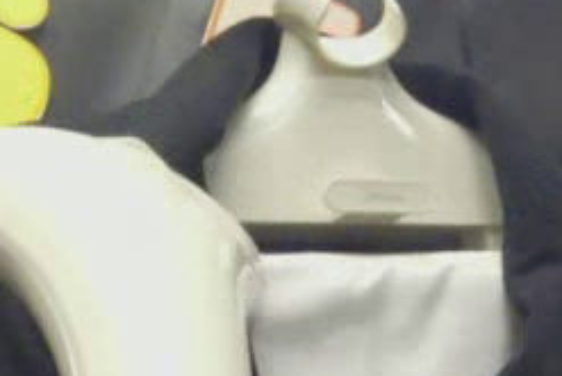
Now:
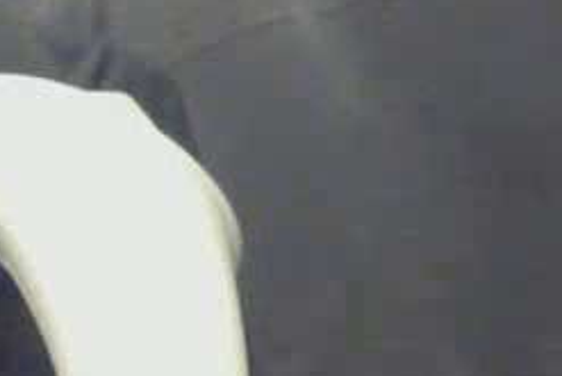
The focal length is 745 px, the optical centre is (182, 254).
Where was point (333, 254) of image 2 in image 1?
out of view
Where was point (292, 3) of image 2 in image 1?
out of view
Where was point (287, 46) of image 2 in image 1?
out of view
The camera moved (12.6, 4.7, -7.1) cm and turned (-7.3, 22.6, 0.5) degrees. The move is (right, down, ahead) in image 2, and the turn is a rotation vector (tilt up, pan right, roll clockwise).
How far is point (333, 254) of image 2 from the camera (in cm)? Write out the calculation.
In image 1: out of view, so can't triangulate
Estimated depth: about 60.6 cm
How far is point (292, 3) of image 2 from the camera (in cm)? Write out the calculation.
In image 1: out of view, so can't triangulate
Estimated depth: about 65.1 cm
